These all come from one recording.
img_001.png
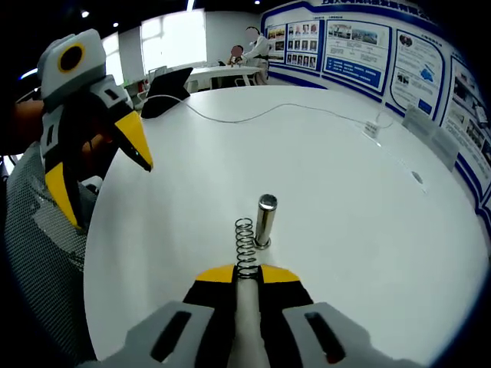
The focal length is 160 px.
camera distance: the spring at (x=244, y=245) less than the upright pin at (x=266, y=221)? No.
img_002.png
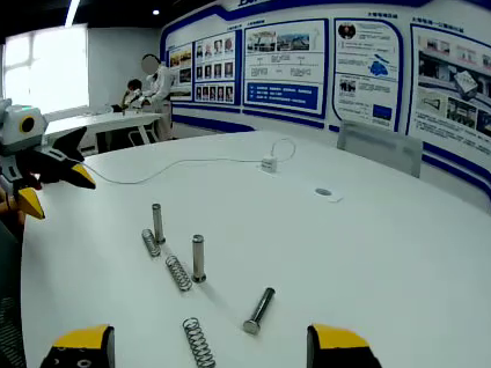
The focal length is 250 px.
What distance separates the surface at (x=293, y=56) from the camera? Around 2.345 m.
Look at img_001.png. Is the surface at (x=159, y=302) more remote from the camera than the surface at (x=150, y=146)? No.
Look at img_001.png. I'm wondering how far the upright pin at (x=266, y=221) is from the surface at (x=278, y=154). Around 0.150 m.
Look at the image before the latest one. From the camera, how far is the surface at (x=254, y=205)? Around 0.165 m.
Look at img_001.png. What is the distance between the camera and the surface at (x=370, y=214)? Around 0.154 m.
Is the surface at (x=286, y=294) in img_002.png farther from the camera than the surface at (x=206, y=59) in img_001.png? No.
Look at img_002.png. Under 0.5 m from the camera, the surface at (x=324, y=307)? Yes.
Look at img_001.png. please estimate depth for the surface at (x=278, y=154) Around 0.228 m.
